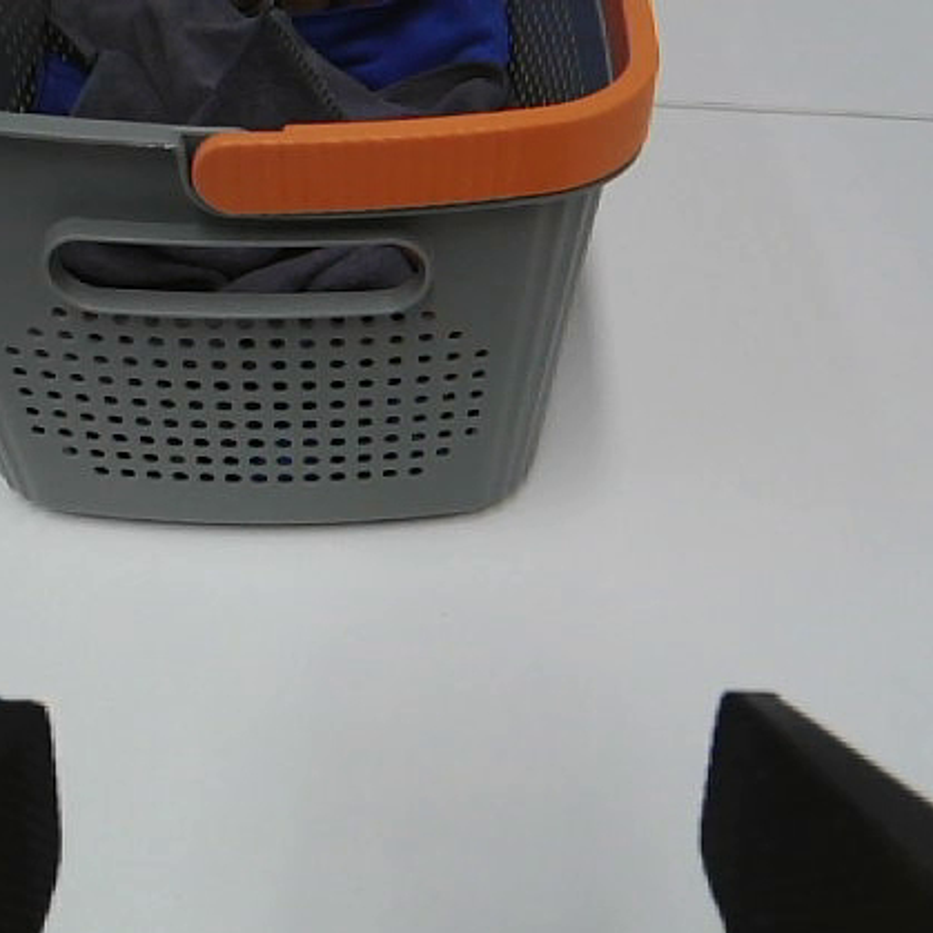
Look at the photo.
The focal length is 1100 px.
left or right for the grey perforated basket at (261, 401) left
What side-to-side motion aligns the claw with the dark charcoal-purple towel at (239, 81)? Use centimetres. 5.5 centimetres to the left
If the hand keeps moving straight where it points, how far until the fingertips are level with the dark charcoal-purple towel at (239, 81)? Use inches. 16.3 inches
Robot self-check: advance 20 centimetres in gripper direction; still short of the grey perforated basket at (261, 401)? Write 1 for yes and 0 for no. 1
